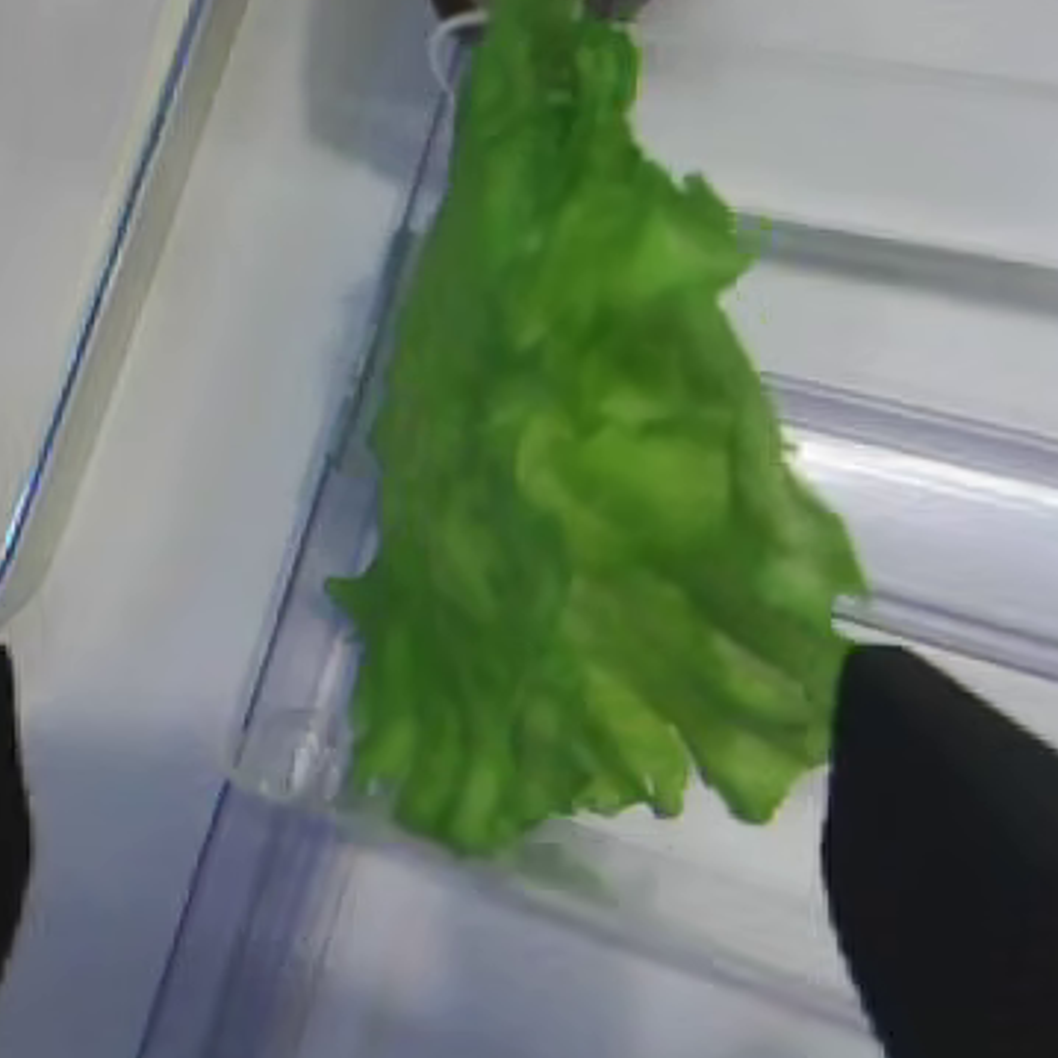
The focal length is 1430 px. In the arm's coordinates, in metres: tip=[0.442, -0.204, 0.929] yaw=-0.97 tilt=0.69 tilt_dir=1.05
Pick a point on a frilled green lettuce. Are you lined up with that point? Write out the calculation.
Frilled green lettuce: at (579, 434)
Spot straight below the gripper: (582, 801)
Offset right in the picture ≈ 0.003 m
Offset up in the picture ≈ 0.042 m
Picture right, in the arm's axes = (cos(yaw), sin(yaw)) = (cos(-0.97), sin(-0.97)) = (0.565, -0.825)
Picture up, in the arm's axes = (-sin(yaw), cos(yaw)) = (0.825, 0.565)
Move = offset right × picture right + offset up × picture up = 0.003 × (0.565, -0.825) + 0.042 × (0.825, 0.565) = (0.036, 0.021) m
Target = tip + move = (0.442, -0.204) + (0.036, 0.021) = (0.478, -0.183) m
Distance to move = √(0.036² + 0.021²) = 0.042 m
Lined up (within 0.02 m)? 0.042 ≥ 0.02, so no
